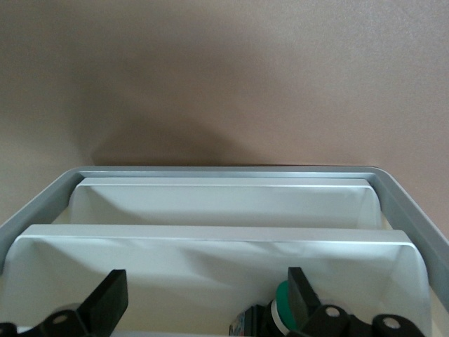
Prompt: Work out how far the gripper fingertips are from the white tray drawer seen at (210, 242). In cm, please. Just the number.
Response: 1.9

